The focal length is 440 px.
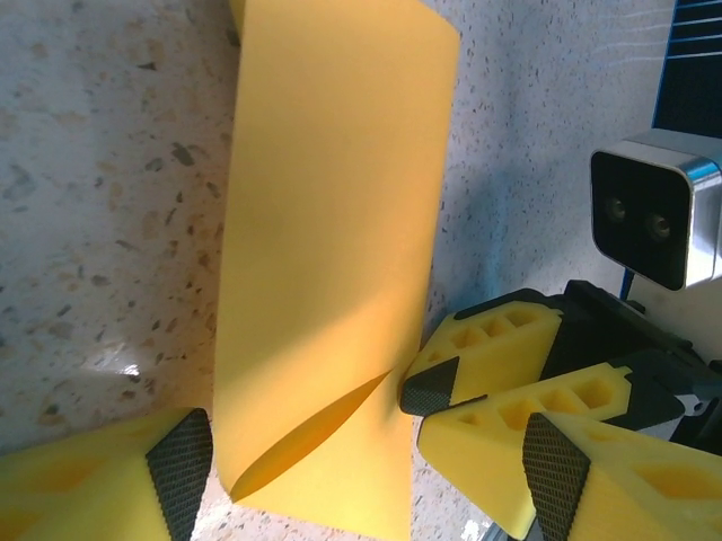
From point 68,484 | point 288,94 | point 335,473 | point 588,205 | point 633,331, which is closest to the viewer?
point 68,484

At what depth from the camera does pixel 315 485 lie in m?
0.116

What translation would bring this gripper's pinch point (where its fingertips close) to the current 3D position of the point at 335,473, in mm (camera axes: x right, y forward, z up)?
(-8, 31, -24)

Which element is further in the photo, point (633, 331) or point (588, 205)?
point (588, 205)

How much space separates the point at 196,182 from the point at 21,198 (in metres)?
0.029

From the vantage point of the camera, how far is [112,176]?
76 mm

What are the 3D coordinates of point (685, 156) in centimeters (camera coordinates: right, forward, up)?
(9.4, 12.6, 3.3)

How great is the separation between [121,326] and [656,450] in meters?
0.095

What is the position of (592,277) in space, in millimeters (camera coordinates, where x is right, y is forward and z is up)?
(219, 412, -8)

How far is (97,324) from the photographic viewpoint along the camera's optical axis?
3.10 inches

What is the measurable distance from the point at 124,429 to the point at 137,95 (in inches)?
2.34

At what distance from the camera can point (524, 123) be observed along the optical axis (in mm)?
211

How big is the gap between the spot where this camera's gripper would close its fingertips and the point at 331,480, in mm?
40

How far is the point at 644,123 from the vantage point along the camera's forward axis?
1.537 feet

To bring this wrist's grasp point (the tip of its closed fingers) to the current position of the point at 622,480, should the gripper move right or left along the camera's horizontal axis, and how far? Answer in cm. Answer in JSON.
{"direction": "right", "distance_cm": 3.6}

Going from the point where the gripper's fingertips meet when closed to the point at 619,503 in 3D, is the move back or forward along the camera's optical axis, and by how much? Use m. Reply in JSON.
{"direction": "back", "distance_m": 0.033}

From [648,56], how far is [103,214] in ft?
1.658

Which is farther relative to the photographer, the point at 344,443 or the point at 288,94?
the point at 344,443

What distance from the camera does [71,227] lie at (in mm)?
72

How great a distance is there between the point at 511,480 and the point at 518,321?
2.54 inches

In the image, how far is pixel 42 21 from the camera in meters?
0.064

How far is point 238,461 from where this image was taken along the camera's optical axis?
3.77 inches

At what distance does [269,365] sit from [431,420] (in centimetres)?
6.0

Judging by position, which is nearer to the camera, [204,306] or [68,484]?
[68,484]

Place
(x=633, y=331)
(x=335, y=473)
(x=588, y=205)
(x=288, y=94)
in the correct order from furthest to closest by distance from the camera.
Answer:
1. (x=588, y=205)
2. (x=633, y=331)
3. (x=335, y=473)
4. (x=288, y=94)

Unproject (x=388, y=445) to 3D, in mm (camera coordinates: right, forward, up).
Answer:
(10, 152, -61)

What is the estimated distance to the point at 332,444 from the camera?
4.72 inches
